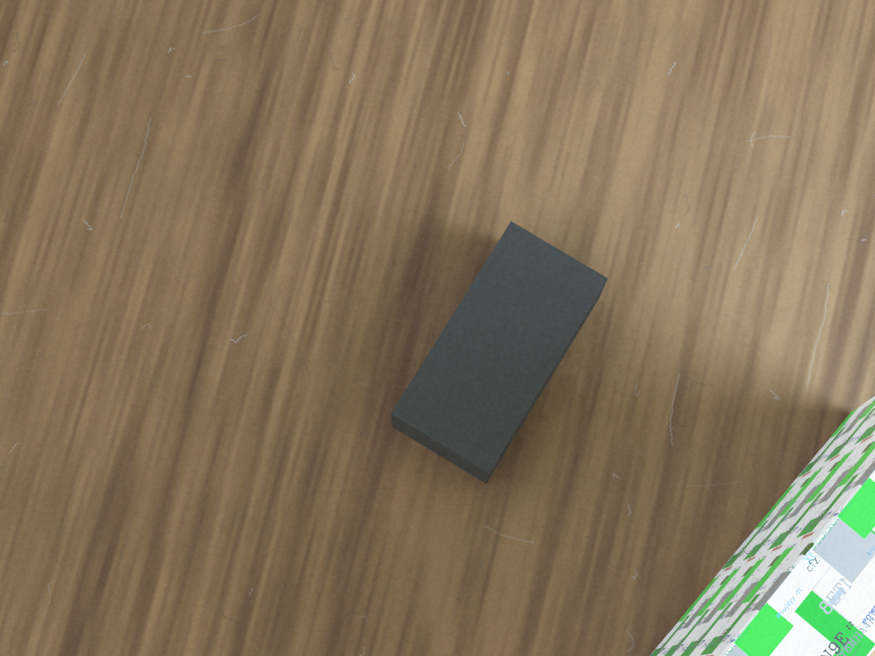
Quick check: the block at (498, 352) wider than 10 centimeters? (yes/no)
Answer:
No.
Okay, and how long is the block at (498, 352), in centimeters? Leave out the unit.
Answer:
10.2
